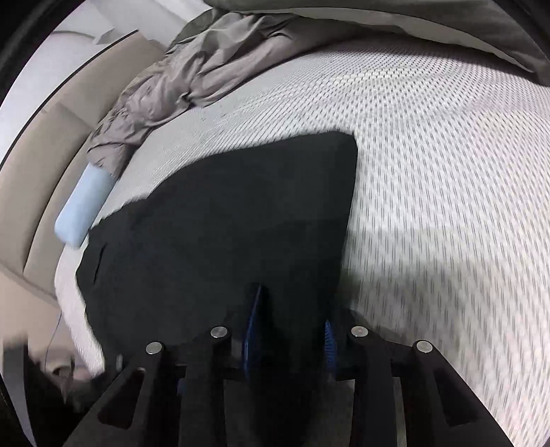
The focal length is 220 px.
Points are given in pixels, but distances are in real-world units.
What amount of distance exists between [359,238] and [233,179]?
0.12m

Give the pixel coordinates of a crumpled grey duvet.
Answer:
(192, 74)

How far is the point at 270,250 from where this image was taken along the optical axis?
13.8cm

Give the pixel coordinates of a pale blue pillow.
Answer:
[82, 205]

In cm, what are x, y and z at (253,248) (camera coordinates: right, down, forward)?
(-1.5, 1.7, 14.5)

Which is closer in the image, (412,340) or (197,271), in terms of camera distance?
(412,340)

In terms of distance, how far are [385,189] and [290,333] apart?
0.344ft

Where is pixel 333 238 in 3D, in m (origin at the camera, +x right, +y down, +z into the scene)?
(0.035, 0.009, 0.126)

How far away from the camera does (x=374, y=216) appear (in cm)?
12.2

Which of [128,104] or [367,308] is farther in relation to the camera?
[128,104]

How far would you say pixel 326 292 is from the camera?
4.34 inches

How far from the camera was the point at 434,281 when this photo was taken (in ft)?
0.28

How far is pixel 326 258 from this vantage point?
4.75 inches

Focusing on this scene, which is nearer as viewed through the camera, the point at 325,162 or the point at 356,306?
the point at 356,306

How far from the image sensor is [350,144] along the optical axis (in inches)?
6.19

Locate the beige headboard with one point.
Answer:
[32,162]

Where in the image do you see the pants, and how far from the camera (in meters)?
(224, 223), 0.168 meters

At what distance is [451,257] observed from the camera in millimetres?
85

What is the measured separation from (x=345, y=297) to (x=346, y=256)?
0.080 feet

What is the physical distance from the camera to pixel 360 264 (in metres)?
0.11
